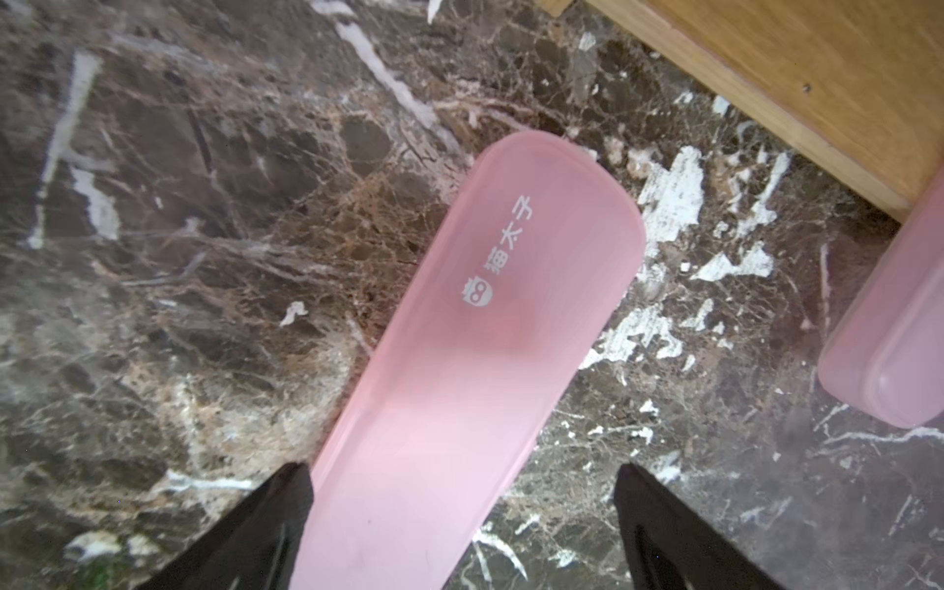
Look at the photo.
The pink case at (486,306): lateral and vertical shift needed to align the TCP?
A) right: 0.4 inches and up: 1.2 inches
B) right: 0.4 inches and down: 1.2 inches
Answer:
A)
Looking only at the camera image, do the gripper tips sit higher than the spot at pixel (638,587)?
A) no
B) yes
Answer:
B)
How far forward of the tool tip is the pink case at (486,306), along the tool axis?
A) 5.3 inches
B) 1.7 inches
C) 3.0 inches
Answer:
B)
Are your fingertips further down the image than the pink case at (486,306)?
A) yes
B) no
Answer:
A)
